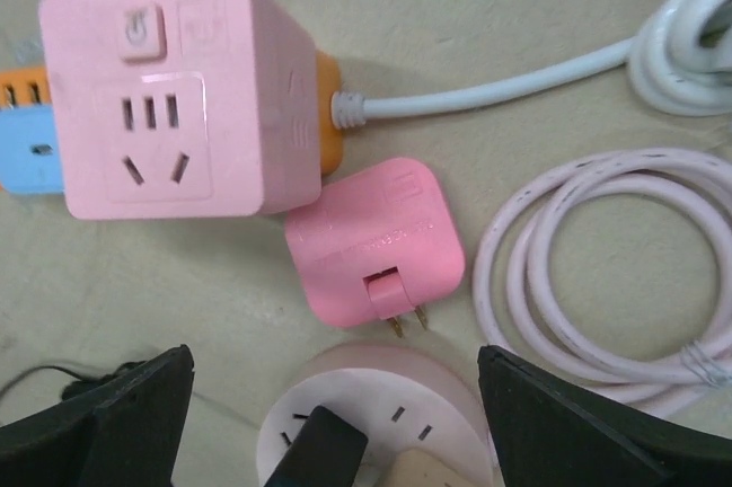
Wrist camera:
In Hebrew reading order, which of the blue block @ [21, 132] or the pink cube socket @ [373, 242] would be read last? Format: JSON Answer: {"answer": "the blue block"}
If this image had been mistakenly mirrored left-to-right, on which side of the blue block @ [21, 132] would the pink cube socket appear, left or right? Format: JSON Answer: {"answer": "left"}
